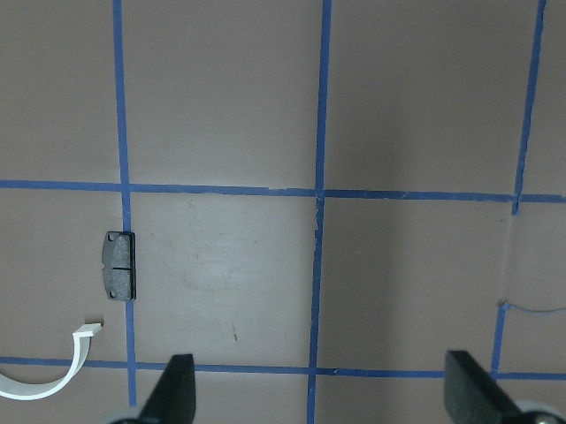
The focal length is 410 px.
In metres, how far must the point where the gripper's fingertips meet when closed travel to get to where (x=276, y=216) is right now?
0.353

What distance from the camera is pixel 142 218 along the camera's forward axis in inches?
20.11

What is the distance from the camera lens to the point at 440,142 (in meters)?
0.491

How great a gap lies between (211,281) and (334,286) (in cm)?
15.7

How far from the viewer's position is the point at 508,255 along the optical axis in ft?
1.686

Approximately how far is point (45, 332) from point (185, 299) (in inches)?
7.60

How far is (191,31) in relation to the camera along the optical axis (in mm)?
472

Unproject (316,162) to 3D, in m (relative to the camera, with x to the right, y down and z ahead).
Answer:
(0.037, -0.062, 0.496)

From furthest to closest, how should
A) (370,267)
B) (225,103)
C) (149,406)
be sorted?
(370,267), (225,103), (149,406)

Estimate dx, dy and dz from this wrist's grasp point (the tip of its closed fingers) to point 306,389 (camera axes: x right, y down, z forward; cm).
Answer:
(1.6, 17.9, 38.8)

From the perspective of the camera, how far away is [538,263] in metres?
0.515

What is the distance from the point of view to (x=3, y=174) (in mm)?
504

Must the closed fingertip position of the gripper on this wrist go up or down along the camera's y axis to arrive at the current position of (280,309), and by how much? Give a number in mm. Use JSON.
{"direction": "down", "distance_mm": 67}

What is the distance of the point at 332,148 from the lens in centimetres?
49.3

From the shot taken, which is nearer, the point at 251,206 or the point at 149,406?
the point at 149,406

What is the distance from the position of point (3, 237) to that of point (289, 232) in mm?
363

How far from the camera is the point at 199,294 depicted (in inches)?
20.75

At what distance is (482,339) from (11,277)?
615 millimetres

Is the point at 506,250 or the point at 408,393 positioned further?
the point at 408,393

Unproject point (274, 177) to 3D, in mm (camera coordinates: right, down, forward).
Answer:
(-13, -45, 500)

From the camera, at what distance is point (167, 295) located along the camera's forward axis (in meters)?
0.528

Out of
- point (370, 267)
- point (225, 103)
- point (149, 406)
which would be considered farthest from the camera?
point (370, 267)

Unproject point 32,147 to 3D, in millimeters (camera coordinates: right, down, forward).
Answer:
(-308, -80, 497)

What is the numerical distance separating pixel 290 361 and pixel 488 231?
0.302 m

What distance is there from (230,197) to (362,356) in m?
0.270

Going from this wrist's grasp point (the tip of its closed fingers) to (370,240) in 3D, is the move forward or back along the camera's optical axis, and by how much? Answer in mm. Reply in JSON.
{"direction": "forward", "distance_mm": 352}

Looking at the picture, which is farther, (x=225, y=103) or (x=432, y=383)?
(x=432, y=383)
